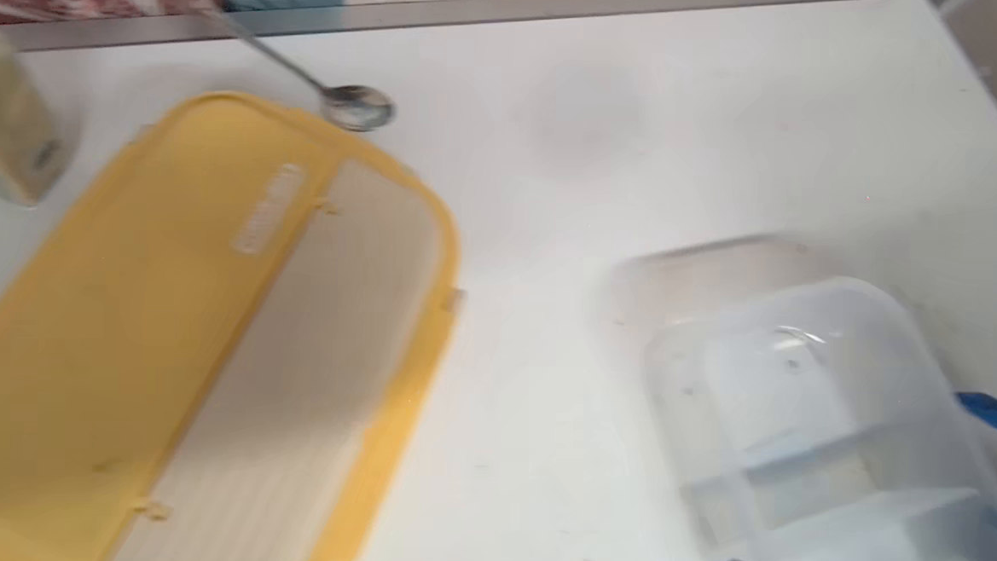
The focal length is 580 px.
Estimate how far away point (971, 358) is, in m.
0.378
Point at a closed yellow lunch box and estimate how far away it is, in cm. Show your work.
Location: (186, 377)
Endpoints: (4, 293), (395, 475)
Apparent span = √((395 − 4)² + (475 − 293)²) = 431 px
Real span ≈ 15.8 cm
Distance from the camera = focal length × real span ÷ apparent span = 580 × 15.8 ÷ 431 = 21.3 cm
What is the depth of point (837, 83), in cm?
45.4
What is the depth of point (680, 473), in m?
0.314
